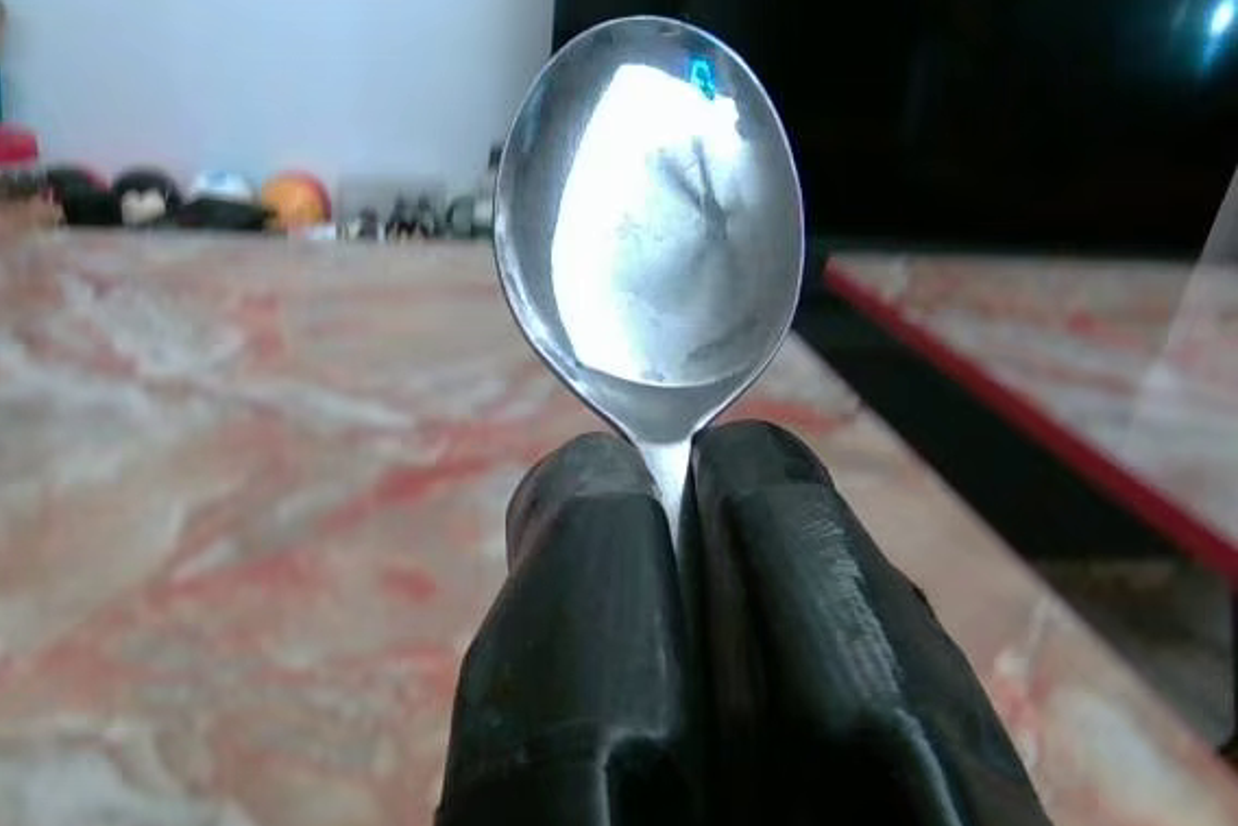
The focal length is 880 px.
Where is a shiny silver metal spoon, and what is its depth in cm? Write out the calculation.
Location: (652, 221)
Edge pixels: (533, 83), (770, 356)
Size in the image = sqrt((770 - 533)^2 + (356 - 83)^2) = 362 px
True size ≈ 4.9 cm
Distance = focal length * true size / size in the image = 880 * 4.9 / 362 = 11.9 cm
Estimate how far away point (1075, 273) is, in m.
0.91
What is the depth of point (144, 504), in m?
0.39
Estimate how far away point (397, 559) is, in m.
0.36
